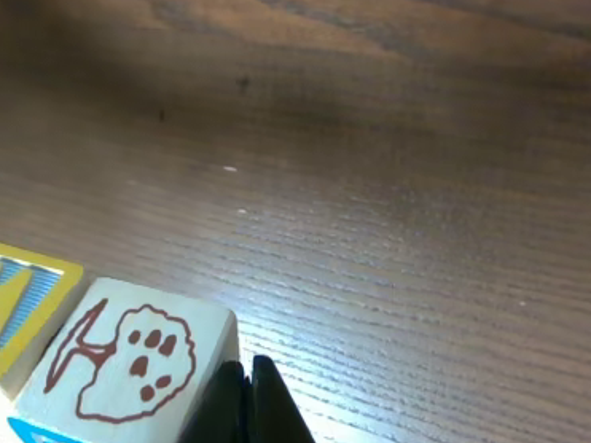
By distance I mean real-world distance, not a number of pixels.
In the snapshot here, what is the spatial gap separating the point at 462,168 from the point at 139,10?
0.144m

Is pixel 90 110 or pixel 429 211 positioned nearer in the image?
pixel 429 211

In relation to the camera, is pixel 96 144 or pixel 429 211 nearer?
pixel 429 211

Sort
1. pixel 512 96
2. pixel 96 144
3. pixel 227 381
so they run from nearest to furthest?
pixel 227 381 → pixel 512 96 → pixel 96 144

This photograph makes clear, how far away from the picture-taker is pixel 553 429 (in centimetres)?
18.8

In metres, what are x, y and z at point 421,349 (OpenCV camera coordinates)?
(0.045, 0.046, 0.195)

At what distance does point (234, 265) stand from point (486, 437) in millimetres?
109

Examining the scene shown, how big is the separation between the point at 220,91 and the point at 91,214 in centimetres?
7.8

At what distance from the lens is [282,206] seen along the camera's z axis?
20.3cm

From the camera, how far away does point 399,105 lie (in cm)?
19.3

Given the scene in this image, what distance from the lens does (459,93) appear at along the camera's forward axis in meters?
0.189

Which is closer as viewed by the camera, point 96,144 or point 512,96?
point 512,96

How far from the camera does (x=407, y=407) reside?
0.645ft

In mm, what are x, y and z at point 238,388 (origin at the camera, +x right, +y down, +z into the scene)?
(-9, 26, 80)

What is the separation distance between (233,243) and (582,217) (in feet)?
0.401

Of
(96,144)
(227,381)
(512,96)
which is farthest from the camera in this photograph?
(96,144)

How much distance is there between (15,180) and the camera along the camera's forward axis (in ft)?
0.741

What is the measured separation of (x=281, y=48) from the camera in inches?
7.88

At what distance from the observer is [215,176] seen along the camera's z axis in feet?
0.680

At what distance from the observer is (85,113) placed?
217 mm

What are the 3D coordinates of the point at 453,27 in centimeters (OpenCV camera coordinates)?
(5.5, -6.8, 18.9)

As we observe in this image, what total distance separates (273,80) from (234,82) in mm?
16

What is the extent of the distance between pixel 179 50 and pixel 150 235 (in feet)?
0.256
